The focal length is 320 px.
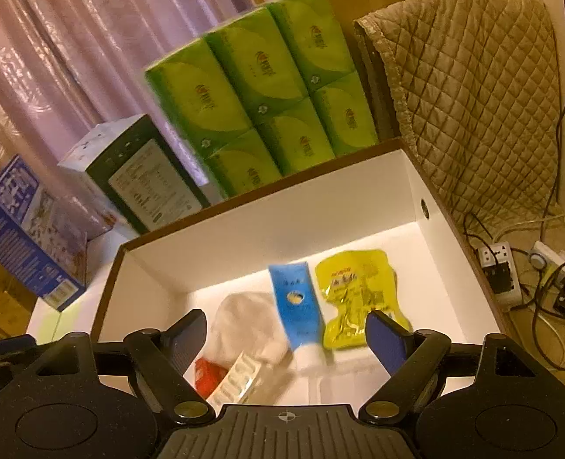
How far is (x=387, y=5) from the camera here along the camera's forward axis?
420 mm

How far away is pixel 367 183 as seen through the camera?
12.54 inches

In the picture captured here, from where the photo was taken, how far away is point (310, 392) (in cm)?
27.7

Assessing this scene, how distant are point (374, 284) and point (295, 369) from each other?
115 millimetres

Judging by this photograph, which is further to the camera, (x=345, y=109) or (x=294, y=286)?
(x=345, y=109)

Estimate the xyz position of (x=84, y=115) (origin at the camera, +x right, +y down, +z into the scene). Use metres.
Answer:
(-0.891, -0.518, 1.218)

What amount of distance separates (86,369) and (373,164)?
0.292m

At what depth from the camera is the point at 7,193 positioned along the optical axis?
437 mm

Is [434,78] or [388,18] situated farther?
[434,78]

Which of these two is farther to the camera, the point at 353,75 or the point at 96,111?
the point at 96,111

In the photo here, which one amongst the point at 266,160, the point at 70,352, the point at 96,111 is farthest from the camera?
the point at 96,111

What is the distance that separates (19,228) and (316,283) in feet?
1.663

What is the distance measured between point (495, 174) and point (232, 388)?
0.625m

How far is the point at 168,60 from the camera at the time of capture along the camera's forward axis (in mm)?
316

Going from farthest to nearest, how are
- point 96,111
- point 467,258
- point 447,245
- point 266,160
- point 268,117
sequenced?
1. point 96,111
2. point 266,160
3. point 268,117
4. point 447,245
5. point 467,258

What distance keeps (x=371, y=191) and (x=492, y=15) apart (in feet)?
1.415

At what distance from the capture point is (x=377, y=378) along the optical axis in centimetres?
25.9

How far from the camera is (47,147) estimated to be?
4.280 ft

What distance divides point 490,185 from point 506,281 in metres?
0.205

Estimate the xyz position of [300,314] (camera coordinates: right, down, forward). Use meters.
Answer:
(0.018, 0.086, 0.324)

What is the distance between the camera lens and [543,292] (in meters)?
0.488

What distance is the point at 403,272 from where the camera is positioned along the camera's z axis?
0.324m

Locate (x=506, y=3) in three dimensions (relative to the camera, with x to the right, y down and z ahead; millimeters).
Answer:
(388, -400, 364)
